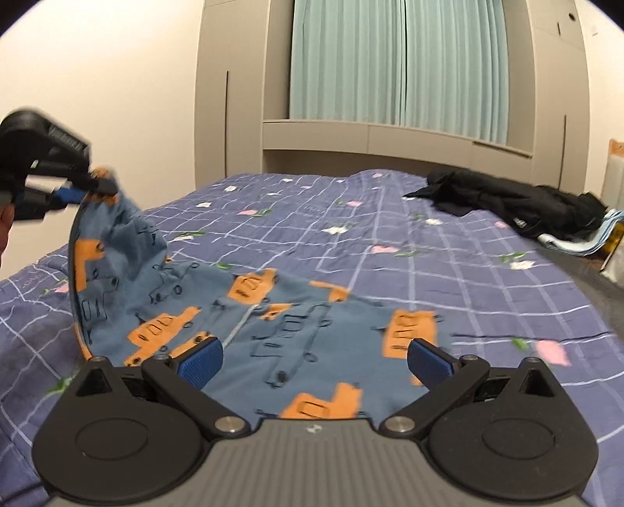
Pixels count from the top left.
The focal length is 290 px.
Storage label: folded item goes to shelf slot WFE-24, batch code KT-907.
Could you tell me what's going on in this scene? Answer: A blue piece of fabric with orange cartoon shapes is spread on a bed, and a black gripper on the left is lifting one end of it. Another gripper's black and blue fingers fill the foreground. Behind the bed are beige cabinets and light green curtains, with a dark garment lying near the far right edge.
What's the distance from my viewpoint to the black garment at column 507, row 201? Answer: Somewhere near 76.7 centimeters.
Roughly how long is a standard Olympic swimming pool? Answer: An Olympic swimming pool is 50 metres long.
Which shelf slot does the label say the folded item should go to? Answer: The folded item should go to shelf slot WFE-24.
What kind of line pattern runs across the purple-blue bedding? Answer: A white grid
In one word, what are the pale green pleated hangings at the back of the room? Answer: Curtains
